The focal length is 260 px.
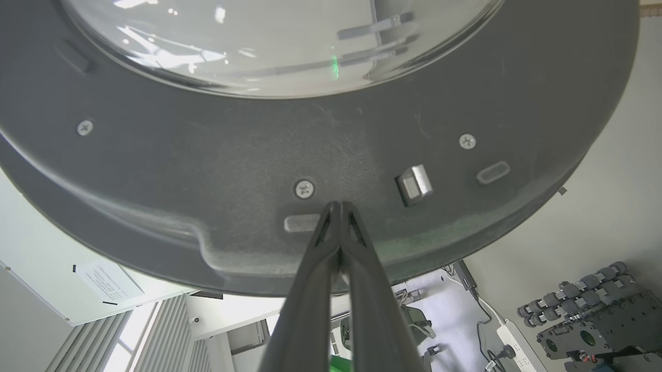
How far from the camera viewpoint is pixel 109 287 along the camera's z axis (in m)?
0.46
